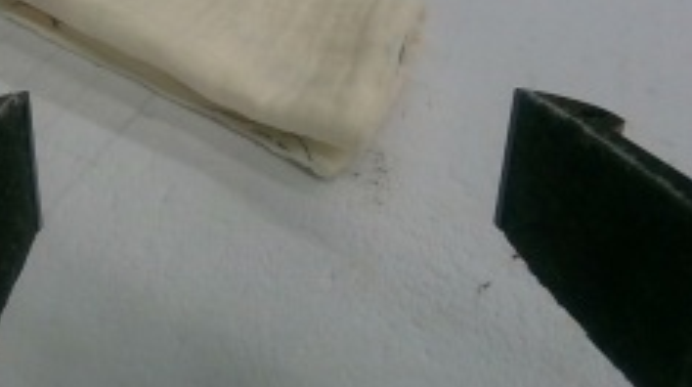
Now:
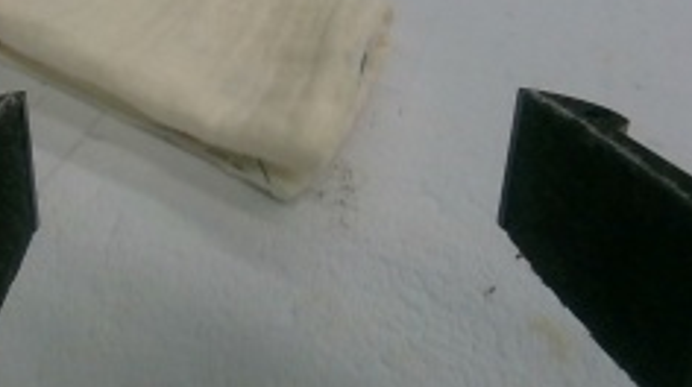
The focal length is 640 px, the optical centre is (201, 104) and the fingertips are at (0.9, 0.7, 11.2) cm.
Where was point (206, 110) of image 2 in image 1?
[255, 92]
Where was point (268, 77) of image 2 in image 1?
[311, 65]
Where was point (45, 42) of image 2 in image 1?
[107, 24]
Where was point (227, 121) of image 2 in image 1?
[275, 102]
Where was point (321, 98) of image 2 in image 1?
[363, 84]
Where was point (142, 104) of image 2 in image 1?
[196, 83]
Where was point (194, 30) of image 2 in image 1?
[242, 20]
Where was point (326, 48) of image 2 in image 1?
[367, 40]
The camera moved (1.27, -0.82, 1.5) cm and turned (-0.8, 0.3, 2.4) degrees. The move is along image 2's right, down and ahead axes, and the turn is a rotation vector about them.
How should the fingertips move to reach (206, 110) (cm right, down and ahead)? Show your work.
In image 1: (255, 92)
Lens distortion: small
Without the rotation = (255, 92) rotated by (0.8, -0.3, -2.4) degrees = (251, 81)
Parallax in x = 251 − 206 = 45 px
Pixels from centre = 251 − 201 = 50 px
Depth = (focal length × move right − pixels from centre × move ahead) / parallax = (640 × 1.27 − 50 × 1.5) / 45 = (812.8 − 75) / 45 = 737.8 / 45 = 16.4 cm
Right of the camera = (x − centre x) × depth / focal length = (206 − 201) × 16.4 / 640 = 0.1 cm
Down from the camera = (y − centre y) × depth / focal length = (110 − 104) × 16.4 / 640 = 0.2 cm
Offset = (right, down, depth) − fingertips = (0.1, 0.2, 16.4) − (0.9, 0.7, 11.2) = (-0.8, -0.5, 5.2) cm
Would the fingertips close on that exact spot? no
